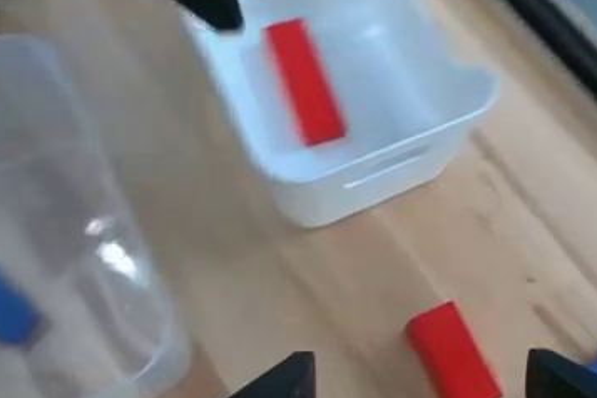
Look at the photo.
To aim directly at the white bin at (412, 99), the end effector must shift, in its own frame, up.
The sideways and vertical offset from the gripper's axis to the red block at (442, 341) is 1.0 inches right and 3.2 inches down.
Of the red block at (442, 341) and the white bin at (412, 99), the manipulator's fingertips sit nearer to the red block.
